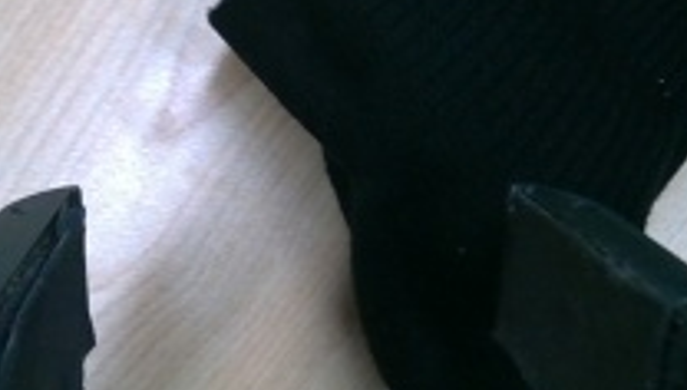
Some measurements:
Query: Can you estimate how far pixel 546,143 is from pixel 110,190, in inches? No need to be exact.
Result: 3 inches
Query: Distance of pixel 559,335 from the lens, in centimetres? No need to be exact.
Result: 9 centimetres
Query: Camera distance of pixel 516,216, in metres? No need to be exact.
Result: 0.10 metres
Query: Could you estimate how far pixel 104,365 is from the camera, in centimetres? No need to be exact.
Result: 14 centimetres
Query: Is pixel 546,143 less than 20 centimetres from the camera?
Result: yes
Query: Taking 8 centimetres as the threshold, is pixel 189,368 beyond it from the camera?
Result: yes
